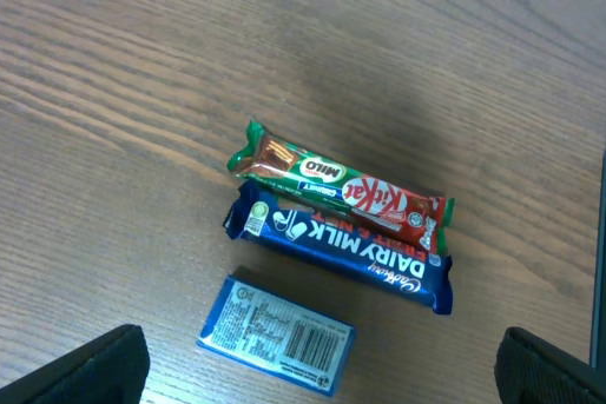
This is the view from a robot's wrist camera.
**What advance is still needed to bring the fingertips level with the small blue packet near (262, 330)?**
8 centimeters

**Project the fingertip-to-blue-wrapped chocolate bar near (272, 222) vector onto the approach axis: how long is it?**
12 centimeters

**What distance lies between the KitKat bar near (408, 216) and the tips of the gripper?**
15 centimeters

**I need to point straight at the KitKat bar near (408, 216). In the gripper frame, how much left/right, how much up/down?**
right 5 centimeters; down 3 centimeters

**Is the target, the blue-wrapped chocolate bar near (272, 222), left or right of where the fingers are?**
left

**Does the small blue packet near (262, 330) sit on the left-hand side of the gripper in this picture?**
yes

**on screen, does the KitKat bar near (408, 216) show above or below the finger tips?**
above

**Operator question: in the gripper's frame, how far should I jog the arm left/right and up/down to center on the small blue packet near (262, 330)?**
left 3 centimeters; down 7 centimeters

